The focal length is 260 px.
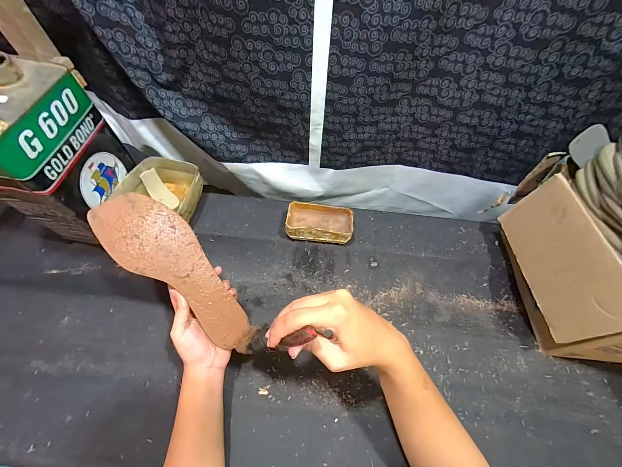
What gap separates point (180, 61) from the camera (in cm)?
51.5

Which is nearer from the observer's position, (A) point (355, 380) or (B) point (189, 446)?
(B) point (189, 446)

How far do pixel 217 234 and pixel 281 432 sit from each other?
1.128 feet

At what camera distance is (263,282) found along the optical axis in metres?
0.499

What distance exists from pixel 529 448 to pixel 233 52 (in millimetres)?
767

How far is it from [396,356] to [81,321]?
47.9 cm

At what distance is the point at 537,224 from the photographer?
0.422 meters

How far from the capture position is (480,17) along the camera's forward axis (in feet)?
1.410

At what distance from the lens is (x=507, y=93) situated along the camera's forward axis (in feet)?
1.669

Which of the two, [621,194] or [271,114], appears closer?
[621,194]

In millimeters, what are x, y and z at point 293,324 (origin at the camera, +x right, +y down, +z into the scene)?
(-15, 80, 232)

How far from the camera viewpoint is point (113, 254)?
0.314 metres

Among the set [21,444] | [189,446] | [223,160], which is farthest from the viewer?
[223,160]

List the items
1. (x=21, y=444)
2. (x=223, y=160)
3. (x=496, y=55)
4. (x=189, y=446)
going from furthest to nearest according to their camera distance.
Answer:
(x=223, y=160), (x=496, y=55), (x=21, y=444), (x=189, y=446)

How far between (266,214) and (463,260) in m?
0.403

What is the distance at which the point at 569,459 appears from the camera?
35.1 cm

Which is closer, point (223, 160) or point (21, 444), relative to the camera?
point (21, 444)

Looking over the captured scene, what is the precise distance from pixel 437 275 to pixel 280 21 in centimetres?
52.9

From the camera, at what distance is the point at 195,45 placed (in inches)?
19.29

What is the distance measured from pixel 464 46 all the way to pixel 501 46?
6.1cm

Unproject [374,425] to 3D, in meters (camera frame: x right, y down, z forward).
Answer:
(0.089, 0.266, 0.363)

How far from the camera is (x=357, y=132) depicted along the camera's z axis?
1.950ft

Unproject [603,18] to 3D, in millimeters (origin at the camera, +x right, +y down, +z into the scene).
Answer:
(454, -333, 405)
